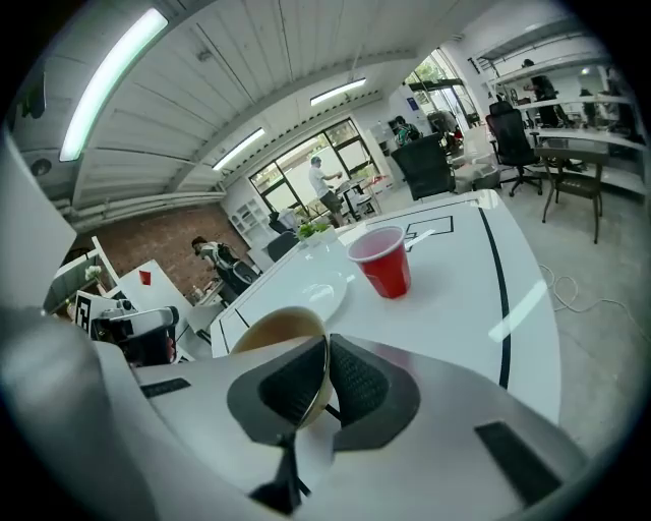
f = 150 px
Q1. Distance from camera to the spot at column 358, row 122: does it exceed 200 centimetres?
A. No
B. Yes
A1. B

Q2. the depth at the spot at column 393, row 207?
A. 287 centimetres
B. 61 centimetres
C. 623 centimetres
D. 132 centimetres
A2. A

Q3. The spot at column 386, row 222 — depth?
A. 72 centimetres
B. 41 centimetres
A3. B

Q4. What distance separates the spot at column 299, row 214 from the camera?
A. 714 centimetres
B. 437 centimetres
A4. B

